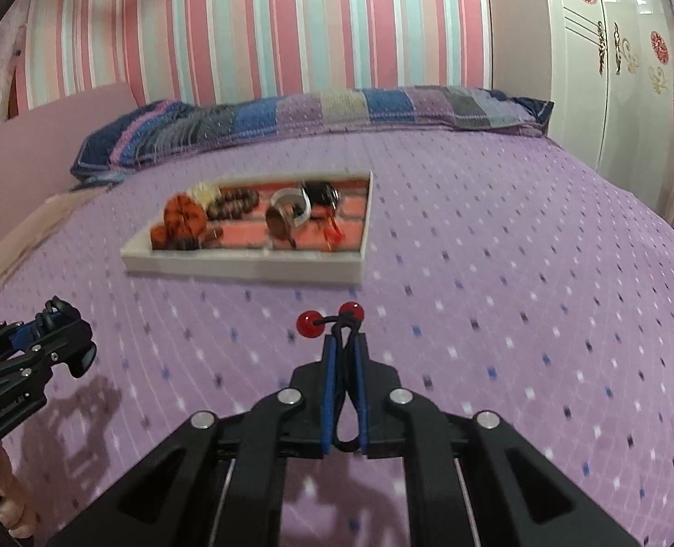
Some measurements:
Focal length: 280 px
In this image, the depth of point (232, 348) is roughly 228 millimeters.
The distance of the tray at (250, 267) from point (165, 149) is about 1018 millimeters.
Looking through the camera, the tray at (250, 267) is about 286 millimeters away.
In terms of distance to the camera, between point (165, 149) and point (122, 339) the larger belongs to point (165, 149).
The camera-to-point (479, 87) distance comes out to 1275 millimeters.
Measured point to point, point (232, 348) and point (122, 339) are 140 millimeters apart.
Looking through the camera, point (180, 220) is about 359 millimeters away.
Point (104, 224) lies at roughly 510 millimeters from the camera.
